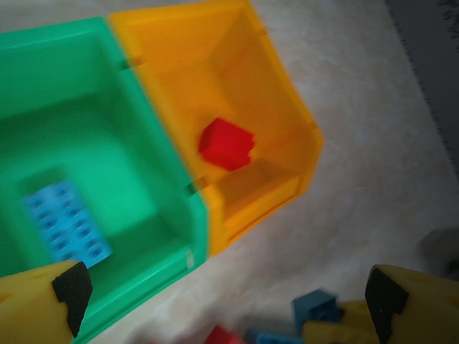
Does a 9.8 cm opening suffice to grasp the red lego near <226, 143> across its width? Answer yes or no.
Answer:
yes
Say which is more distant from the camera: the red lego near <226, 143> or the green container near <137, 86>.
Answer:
the red lego
